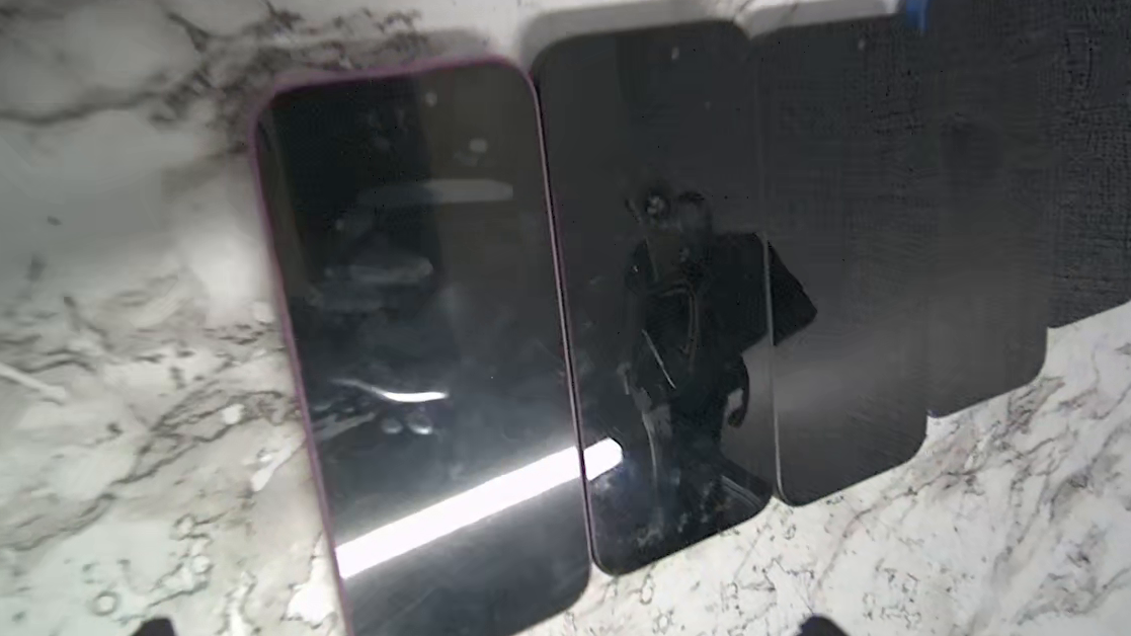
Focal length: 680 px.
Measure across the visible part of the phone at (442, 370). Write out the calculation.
Real size ≈ 7.1 cm
Endpoints: (301, 392), (565, 352)
Size in pixels = √((565 - 301)² + (392 - 352)²) = 267 px
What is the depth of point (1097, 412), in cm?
30.8
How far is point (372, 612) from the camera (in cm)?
17.5
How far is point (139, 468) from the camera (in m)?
0.15
